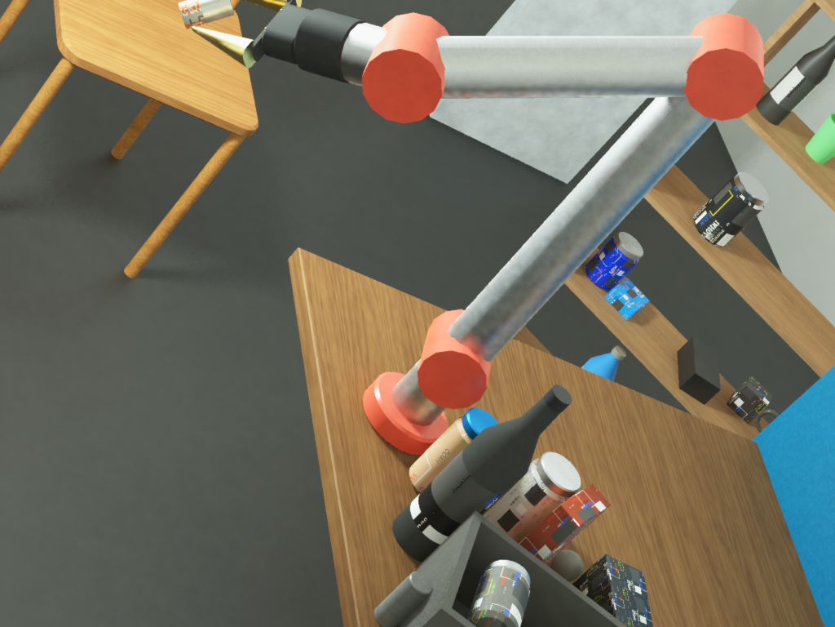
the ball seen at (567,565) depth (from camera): 2.60 m.
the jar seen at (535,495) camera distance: 2.51 m.
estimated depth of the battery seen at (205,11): 2.34 m.
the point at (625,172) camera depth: 2.36 m.
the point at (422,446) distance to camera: 2.60 m.
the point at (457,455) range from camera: 2.42 m.
